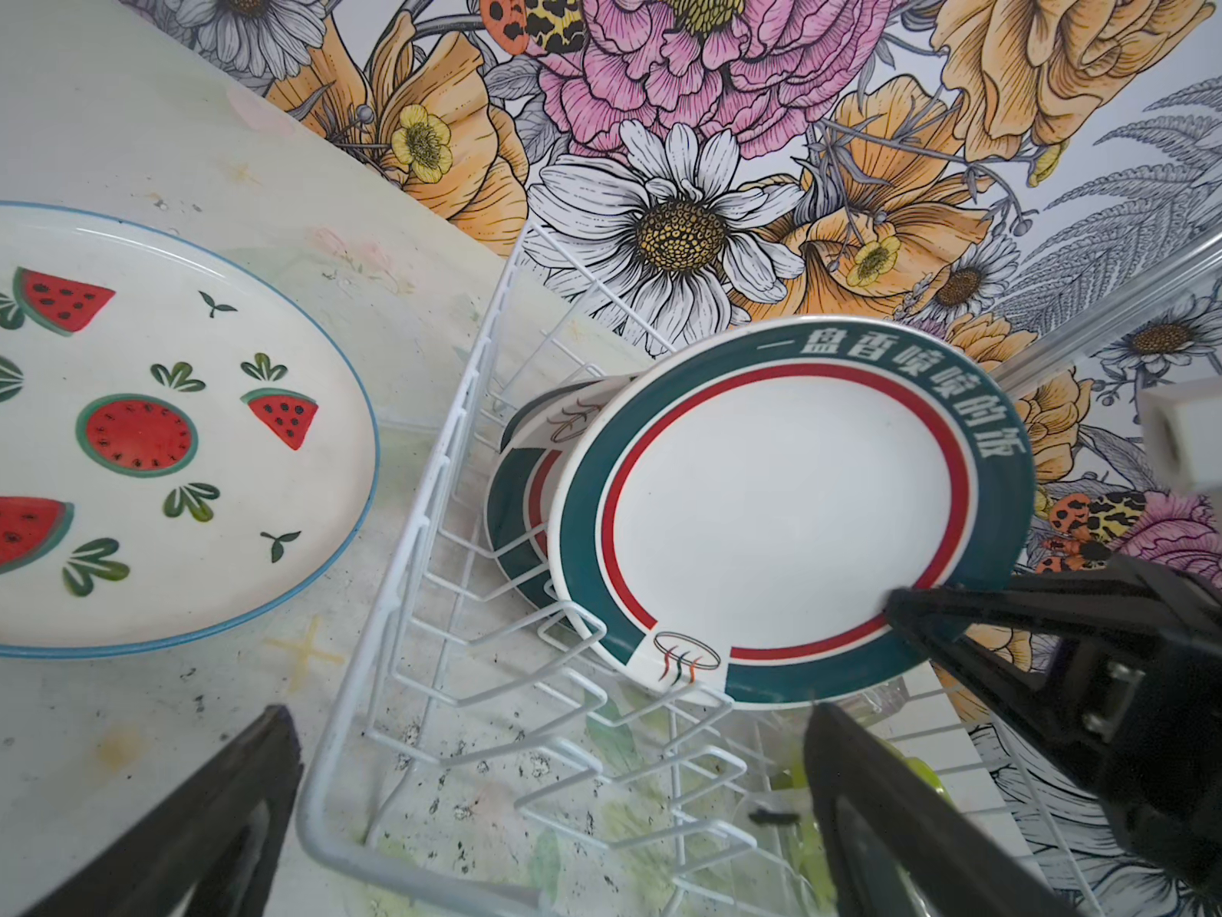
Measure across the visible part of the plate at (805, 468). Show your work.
Actual size: about 18.0 cm
Edge pixels: (549, 551), (1033, 471)
Apparent size = sqrt((1033 - 549)^2 + (551 - 471)^2) = 491 px
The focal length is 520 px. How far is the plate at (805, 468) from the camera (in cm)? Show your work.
Depth = focal length * actual size / apparent size = 520 * 18.0 / 491 = 19.1 cm
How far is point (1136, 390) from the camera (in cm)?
68.3
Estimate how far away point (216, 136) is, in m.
0.378
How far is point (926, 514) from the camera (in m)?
0.208
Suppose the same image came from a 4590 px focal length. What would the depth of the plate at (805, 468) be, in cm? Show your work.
Depth = focal length * actual size / apparent size = 4590 * 18.0 / 491 = 168.3 cm
